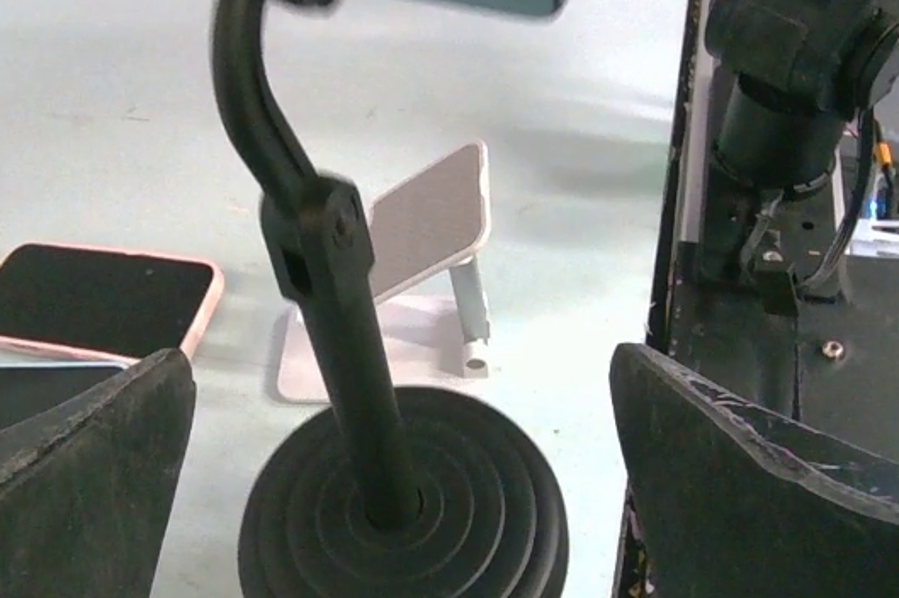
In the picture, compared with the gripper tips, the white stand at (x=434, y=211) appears higher.
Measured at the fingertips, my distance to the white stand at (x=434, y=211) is 17 cm.
